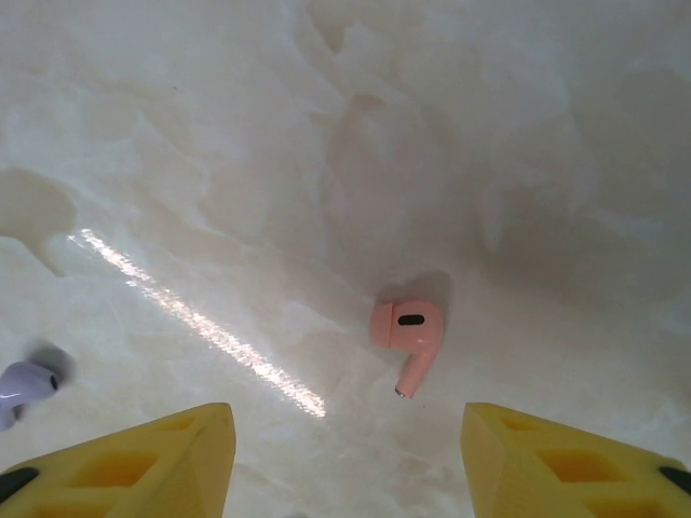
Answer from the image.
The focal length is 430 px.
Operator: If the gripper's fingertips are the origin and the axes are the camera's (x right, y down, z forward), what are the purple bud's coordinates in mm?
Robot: (-106, 4, 44)
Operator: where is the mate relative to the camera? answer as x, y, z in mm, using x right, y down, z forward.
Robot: (18, 20, 119)
